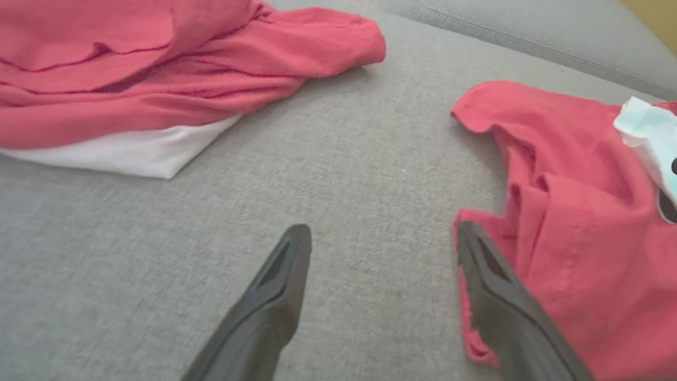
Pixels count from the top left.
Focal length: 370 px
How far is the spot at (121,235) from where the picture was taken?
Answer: 158 millimeters.
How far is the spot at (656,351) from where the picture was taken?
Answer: 129 millimeters.
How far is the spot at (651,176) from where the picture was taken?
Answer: 196 millimeters.
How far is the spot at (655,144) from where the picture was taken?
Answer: 211 millimeters.
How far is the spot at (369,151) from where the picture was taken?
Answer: 207 millimeters.
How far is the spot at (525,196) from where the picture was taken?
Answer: 134 millimeters.
